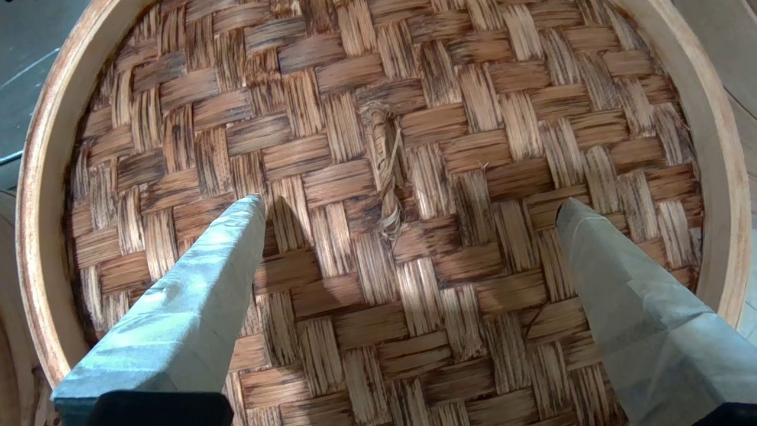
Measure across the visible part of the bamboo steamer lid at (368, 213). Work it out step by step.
Real span ≈ 24.6 cm
Edge pixels: (65, 213), (703, 213)
Span in the image = 703 - 65 = 638 px
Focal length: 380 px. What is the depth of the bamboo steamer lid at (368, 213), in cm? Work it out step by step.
Depth = focal length * real span / span in the image = 380 * 24.6 / 638 = 14.7 cm
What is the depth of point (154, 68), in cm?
15.5
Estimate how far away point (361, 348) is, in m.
0.133
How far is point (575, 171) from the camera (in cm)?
14.1
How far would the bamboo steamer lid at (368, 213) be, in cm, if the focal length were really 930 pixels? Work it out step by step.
Depth = focal length * real span / span in the image = 930 * 24.6 / 638 = 35.9 cm
